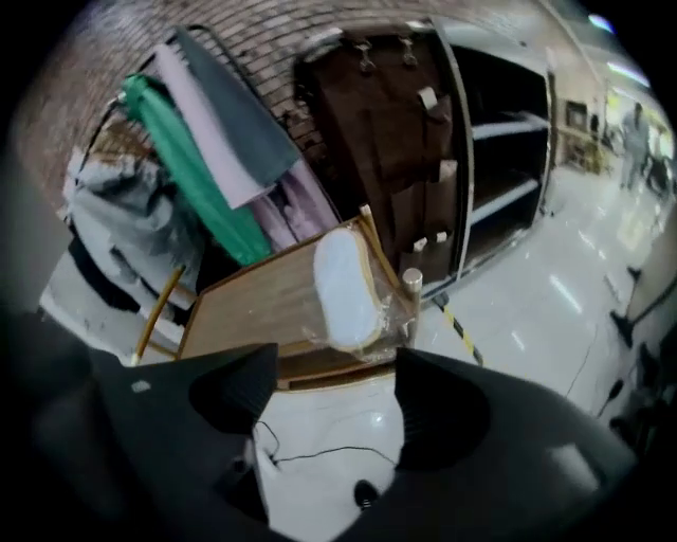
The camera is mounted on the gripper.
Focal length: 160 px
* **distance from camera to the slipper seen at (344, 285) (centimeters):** 24
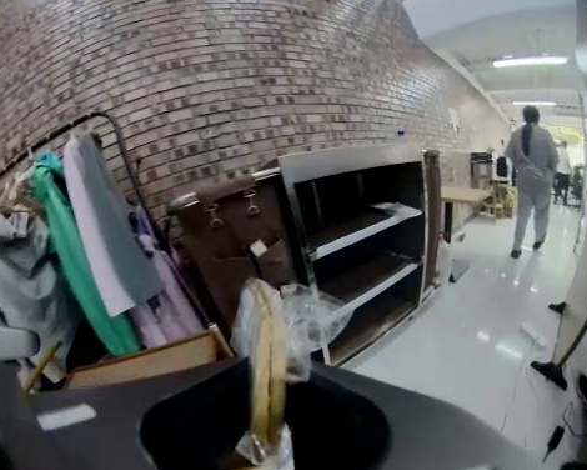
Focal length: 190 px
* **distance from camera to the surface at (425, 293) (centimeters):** 111
